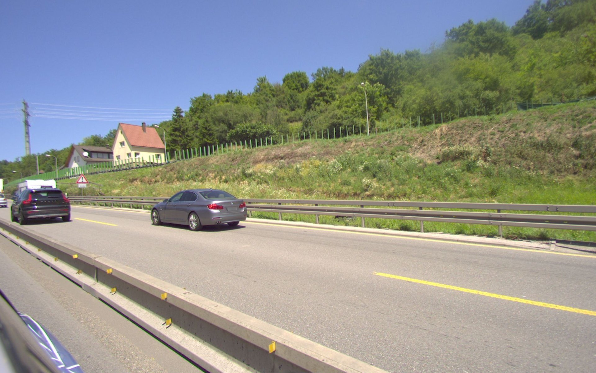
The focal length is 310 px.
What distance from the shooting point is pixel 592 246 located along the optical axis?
6.94 metres

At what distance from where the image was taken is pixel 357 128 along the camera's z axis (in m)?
40.7

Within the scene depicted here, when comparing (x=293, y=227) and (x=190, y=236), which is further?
(x=293, y=227)

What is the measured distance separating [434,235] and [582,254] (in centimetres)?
301

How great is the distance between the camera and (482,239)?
769 centimetres

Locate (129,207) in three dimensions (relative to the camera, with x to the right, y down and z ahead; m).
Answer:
(-12.97, 1.72, 24.50)

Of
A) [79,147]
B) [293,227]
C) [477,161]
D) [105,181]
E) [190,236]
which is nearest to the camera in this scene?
[190,236]

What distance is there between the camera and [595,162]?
15.3 m

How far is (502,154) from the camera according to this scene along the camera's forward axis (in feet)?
58.9

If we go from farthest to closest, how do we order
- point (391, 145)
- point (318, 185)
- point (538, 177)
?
point (391, 145)
point (318, 185)
point (538, 177)

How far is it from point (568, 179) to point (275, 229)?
14.7m

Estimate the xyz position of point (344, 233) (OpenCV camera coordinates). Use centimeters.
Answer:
(156, 142, 946)

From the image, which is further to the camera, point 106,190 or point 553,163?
point 106,190

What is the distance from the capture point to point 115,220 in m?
15.6

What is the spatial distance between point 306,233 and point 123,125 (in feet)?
229

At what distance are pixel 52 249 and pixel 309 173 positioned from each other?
61.3ft

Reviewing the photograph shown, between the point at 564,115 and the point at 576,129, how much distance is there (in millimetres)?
2129

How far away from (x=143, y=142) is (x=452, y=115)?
199ft

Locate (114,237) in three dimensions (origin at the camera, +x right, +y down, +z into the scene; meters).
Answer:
(-5.77, 1.61, 10.01)

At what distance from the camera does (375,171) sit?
20.3 metres

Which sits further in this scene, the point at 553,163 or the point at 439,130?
the point at 439,130

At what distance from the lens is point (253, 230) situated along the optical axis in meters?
10.6

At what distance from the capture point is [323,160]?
2443 centimetres
